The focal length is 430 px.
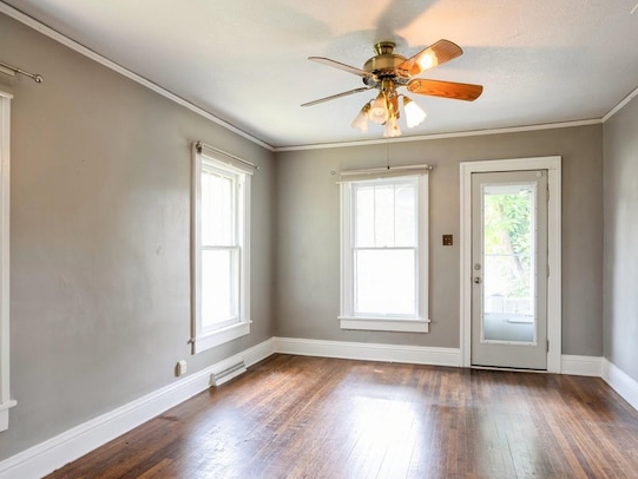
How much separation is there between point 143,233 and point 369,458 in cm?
217

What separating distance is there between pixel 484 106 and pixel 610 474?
9.35 ft

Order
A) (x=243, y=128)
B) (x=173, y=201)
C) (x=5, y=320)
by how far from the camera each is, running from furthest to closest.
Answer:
(x=243, y=128)
(x=173, y=201)
(x=5, y=320)

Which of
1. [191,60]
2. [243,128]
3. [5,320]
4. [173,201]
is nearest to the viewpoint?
[5,320]

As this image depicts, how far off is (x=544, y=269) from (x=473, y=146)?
57.1 inches

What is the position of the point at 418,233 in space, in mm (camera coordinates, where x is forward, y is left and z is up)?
(4817, -1091, 71)

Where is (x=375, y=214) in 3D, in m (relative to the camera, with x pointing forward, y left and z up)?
(5.03, -0.65, 0.29)

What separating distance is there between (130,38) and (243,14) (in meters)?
0.75

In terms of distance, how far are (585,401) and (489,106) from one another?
260cm

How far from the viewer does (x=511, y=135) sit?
455cm

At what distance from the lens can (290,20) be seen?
2345mm

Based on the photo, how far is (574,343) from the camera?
4.36 metres

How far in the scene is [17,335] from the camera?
221 centimetres

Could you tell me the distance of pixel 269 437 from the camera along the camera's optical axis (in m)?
2.89

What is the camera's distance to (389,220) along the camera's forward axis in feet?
16.3

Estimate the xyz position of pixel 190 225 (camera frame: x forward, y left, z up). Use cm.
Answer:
(370, 111, 12)

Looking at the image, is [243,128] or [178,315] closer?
[178,315]

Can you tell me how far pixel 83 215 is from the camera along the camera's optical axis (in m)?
2.64

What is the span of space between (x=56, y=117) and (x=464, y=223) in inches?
149

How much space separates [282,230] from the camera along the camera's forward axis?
5316mm

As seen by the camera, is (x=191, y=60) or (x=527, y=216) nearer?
(x=191, y=60)

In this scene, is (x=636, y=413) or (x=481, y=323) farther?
(x=481, y=323)

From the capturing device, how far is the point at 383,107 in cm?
259
